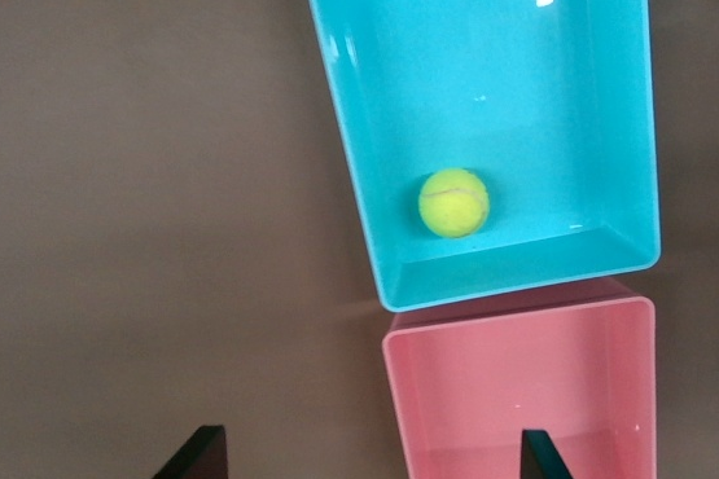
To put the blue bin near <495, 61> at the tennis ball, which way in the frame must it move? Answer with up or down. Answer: down
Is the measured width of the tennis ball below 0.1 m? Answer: yes
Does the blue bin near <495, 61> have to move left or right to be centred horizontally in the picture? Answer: left
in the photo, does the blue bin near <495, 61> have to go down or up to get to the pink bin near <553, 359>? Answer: down
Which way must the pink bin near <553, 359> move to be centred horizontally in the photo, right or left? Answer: left
